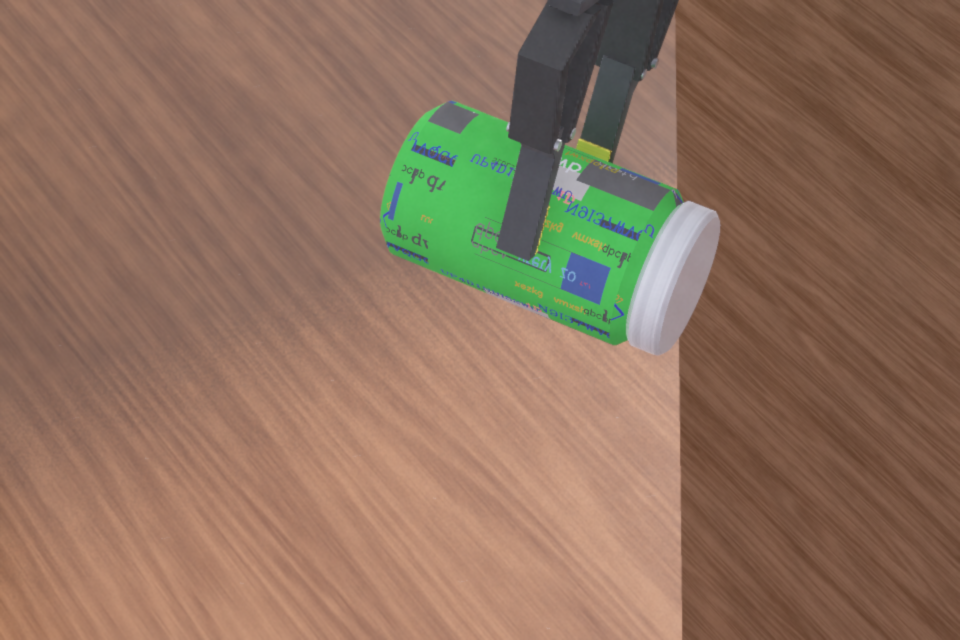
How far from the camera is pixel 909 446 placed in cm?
137.9

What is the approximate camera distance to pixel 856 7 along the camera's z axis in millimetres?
1273

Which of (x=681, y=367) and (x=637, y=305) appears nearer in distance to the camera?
(x=637, y=305)

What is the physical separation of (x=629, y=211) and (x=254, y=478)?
131.8cm

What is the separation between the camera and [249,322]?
256.6cm

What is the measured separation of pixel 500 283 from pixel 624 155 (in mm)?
1602

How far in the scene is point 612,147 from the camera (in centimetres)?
117.6

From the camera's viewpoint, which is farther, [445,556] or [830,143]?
[445,556]

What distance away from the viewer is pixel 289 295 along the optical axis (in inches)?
102.11

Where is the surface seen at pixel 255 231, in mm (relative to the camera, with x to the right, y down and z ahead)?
(-213, -84, 2671)

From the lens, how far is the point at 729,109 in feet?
4.640

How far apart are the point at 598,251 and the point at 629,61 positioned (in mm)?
90

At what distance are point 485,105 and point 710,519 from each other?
1.246 m

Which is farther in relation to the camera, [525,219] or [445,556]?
[445,556]

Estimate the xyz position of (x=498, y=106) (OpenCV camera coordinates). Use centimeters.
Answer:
(1.8, -21.3, 280.8)

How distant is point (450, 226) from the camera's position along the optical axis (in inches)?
44.81

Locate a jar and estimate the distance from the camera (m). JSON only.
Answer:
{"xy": [591, 240], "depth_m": 1.120}

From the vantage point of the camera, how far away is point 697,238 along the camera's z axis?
112.1cm
